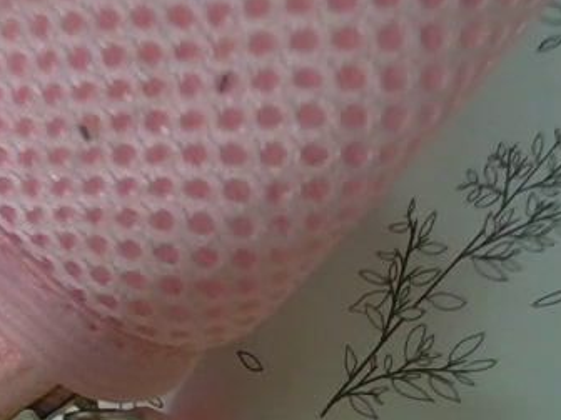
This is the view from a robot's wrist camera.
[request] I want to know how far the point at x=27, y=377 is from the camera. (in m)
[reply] ~0.070m
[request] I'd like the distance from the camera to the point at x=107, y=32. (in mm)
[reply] ~59mm
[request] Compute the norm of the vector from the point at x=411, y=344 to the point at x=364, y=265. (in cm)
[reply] ~1.4cm
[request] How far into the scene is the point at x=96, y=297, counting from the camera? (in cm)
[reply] ~6.4cm
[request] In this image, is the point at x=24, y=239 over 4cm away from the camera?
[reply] yes
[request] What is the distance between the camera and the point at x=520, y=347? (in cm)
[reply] ~10.3cm
